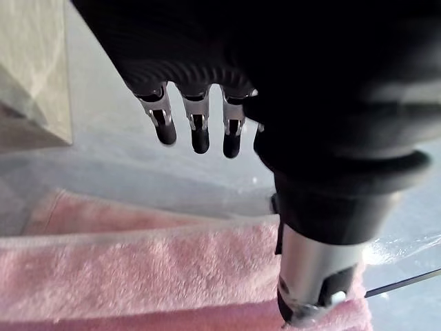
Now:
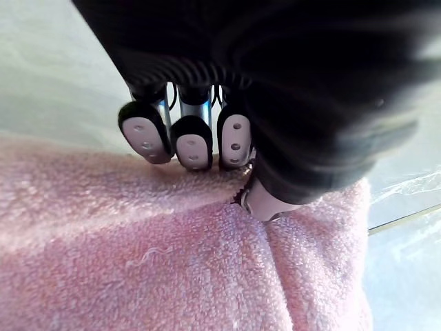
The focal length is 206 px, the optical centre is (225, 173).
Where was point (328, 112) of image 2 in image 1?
on the gripper
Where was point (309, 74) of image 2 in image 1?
on the gripper
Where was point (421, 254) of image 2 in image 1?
out of view
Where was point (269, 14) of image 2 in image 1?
on the gripper
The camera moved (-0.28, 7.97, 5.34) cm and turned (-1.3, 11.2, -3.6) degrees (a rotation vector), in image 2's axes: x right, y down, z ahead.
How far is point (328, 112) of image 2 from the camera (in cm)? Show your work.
Same point in image 1: it moves with the camera, so can't triangulate
Estimated depth ≈ 5.7 cm
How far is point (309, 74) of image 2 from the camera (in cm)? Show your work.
Same point in image 1: it moves with the camera, so can't triangulate
Estimated depth ≈ 5.3 cm
